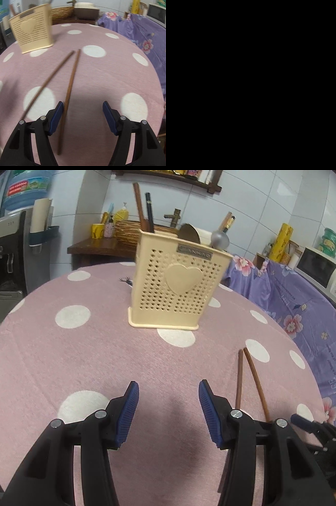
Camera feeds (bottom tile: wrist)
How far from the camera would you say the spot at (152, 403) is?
17.1 cm
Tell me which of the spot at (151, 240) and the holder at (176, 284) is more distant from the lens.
the holder at (176, 284)
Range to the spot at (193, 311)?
26.9 cm
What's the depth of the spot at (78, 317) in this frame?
24.6 cm
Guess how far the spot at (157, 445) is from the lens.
13.4 cm
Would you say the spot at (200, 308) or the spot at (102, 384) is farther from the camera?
the spot at (200, 308)
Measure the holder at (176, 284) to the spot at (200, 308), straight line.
6.8 cm
